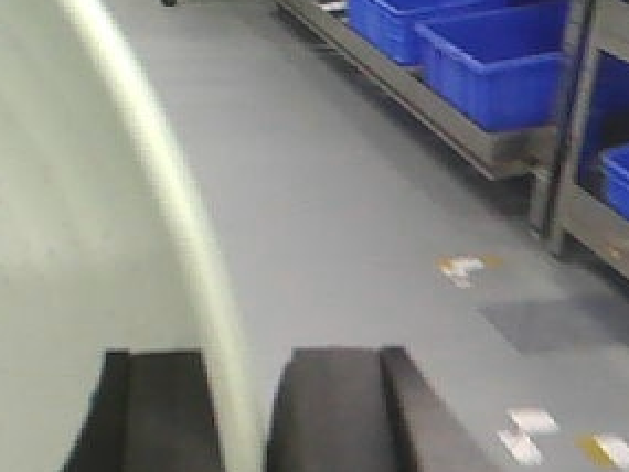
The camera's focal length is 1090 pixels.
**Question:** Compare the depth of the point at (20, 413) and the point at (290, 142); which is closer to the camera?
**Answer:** the point at (20, 413)

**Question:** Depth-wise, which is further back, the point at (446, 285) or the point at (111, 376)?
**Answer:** the point at (446, 285)

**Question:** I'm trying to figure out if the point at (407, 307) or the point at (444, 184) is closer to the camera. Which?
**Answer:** the point at (407, 307)

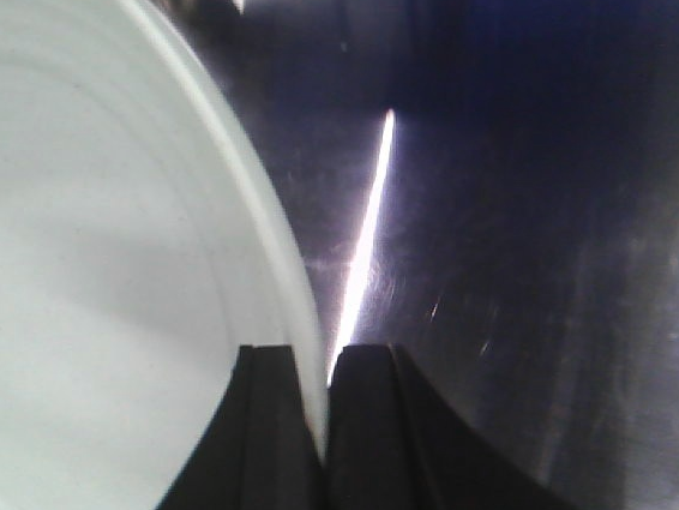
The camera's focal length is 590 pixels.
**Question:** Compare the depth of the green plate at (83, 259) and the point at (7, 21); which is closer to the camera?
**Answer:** the point at (7, 21)

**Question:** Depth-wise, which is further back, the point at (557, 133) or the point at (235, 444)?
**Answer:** the point at (557, 133)

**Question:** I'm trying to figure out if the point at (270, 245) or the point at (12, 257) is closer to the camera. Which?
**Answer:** the point at (270, 245)

